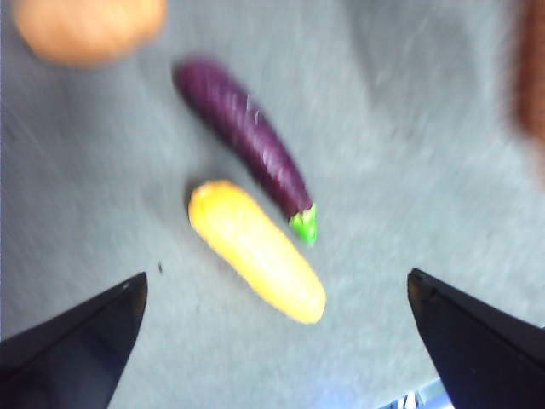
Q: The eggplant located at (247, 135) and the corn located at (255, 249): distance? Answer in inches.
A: 3.3in
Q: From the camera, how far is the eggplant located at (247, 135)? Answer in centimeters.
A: 28.3cm
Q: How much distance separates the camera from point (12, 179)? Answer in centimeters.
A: 23.3cm
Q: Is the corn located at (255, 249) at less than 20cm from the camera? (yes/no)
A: No
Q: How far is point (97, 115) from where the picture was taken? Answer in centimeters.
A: 26.5cm
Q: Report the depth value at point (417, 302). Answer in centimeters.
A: 10.9cm
